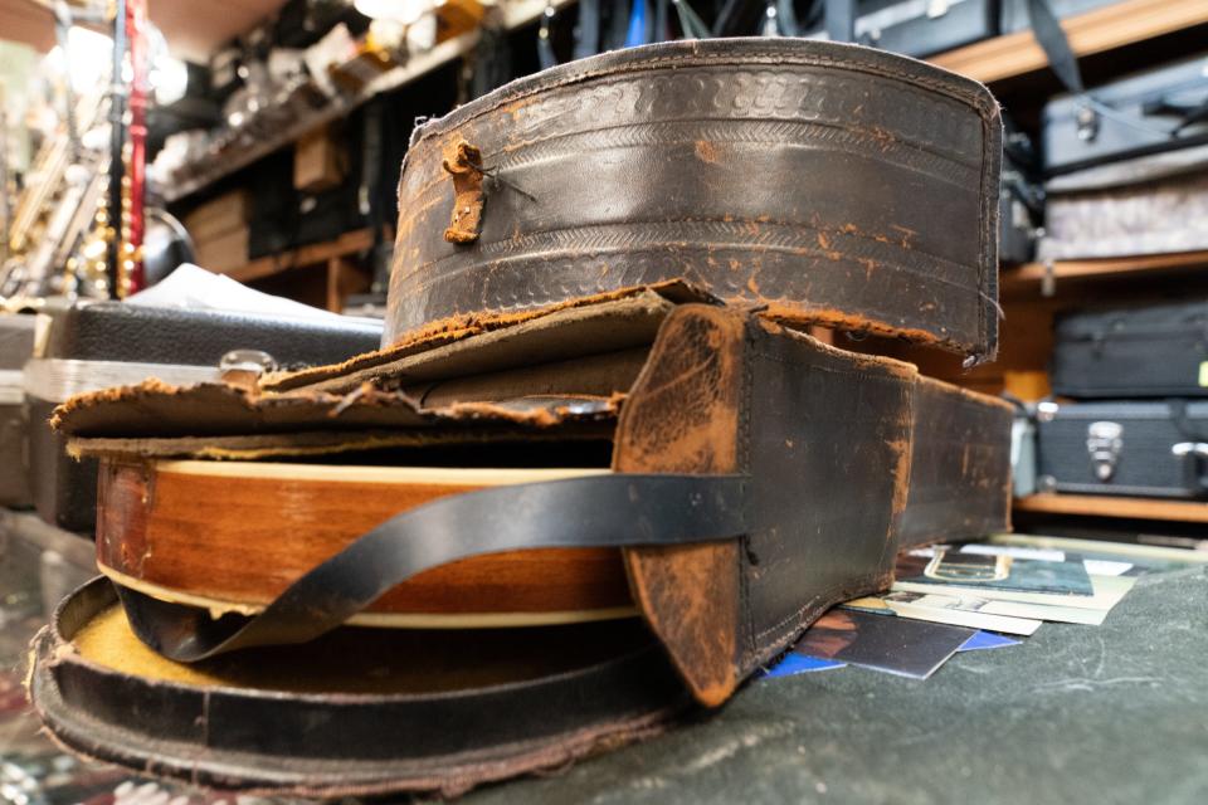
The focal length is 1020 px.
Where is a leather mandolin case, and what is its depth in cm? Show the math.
Location: (676, 511)
Edges: (42, 639), (1008, 428)
Size in the image = sqrt((1008 - 42)^2 + (639 - 428)^2) = 989 px
Real size: about 37.2 cm
Depth = focal length * real size / size in the image = 1020 * 37.2 / 989 = 38.4 cm
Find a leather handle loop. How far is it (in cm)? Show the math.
Location: (451, 544)
Edges: (134, 629), (743, 478)
Size in the image = sqrt((743 - 134)^2 + (629 - 478)^2) = 627 px
Real size: about 20.8 cm
Depth = focal length * real size / size in the image = 1020 * 20.8 / 627 = 33.8 cm
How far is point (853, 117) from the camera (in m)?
0.524
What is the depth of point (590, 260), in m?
0.525
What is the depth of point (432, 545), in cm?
32.4
